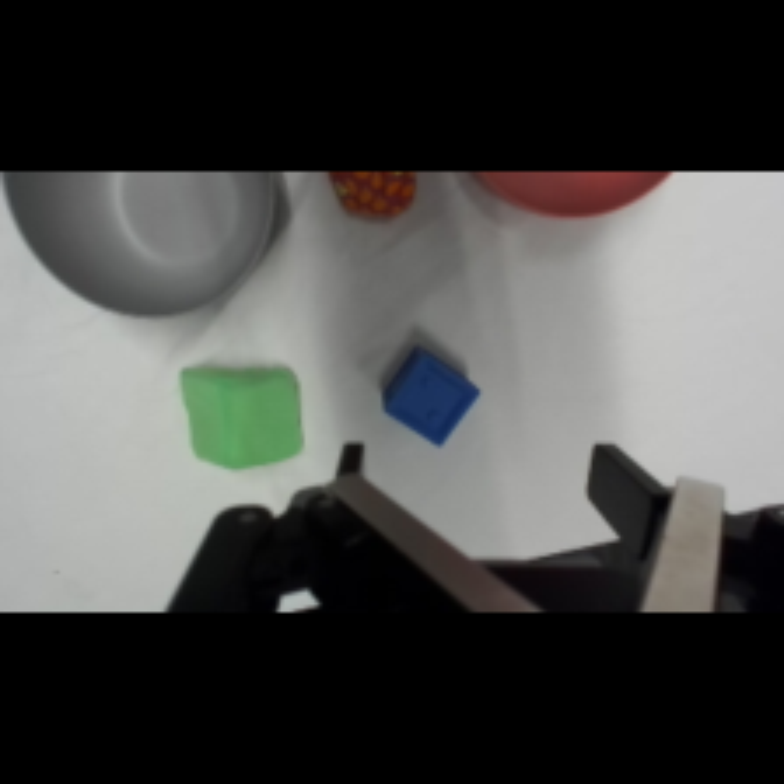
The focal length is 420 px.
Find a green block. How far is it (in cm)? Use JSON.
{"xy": [239, 418], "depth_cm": 33.4}
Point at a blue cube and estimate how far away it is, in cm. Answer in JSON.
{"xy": [425, 397], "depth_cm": 33.2}
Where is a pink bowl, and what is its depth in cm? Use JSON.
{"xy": [561, 194], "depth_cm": 32.6}
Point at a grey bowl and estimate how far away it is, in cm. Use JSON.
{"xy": [138, 243], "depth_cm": 33.9}
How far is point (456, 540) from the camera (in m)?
0.417
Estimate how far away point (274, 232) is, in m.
0.344
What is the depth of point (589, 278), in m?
0.360
